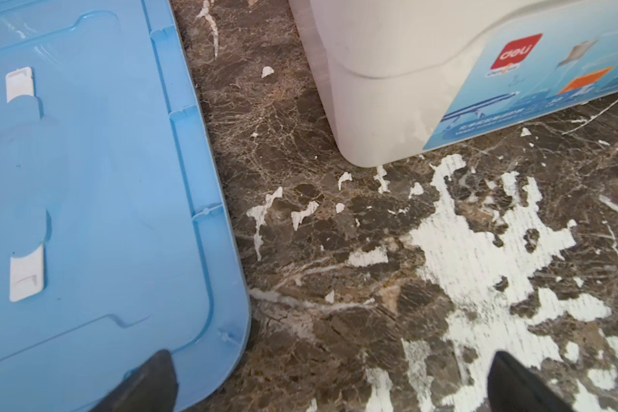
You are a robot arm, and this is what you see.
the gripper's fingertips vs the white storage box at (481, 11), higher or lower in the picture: lower
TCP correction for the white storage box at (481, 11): right: 47 millimetres, up: 87 millimetres
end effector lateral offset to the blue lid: left: 162 millimetres
